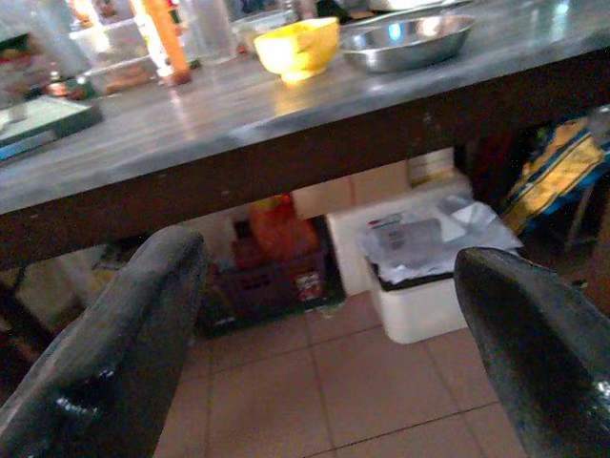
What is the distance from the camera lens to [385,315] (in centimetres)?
93.5

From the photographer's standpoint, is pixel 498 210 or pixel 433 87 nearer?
pixel 433 87

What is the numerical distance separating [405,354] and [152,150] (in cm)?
80.4

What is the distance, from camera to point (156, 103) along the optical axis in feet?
1.829

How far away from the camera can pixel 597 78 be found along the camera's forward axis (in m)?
0.420

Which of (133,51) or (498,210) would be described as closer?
(133,51)

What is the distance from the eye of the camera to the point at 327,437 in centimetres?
84.2

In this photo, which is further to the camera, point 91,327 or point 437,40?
point 437,40

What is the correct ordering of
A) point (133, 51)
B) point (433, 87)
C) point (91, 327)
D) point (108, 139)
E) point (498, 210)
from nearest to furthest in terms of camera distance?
point (91, 327), point (433, 87), point (108, 139), point (133, 51), point (498, 210)

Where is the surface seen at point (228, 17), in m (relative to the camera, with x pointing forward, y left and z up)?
(0.757, 0.162, 0.415)

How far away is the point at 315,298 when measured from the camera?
1.152 m

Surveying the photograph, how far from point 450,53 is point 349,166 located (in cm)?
15.8

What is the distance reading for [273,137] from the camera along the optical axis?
1.246 feet

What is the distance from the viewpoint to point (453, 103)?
41.2cm

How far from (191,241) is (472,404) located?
919 millimetres

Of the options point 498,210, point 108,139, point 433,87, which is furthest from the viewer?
point 498,210

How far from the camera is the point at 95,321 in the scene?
0.062m

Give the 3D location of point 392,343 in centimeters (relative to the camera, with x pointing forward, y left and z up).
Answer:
(99.3, -21.2, -29.9)

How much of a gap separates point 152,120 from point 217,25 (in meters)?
0.381

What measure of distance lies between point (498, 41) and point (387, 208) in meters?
0.584

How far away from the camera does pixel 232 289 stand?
1071 millimetres

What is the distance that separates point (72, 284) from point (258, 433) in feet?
2.108

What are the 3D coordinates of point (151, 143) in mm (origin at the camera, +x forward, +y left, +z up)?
(397, 165, 87)
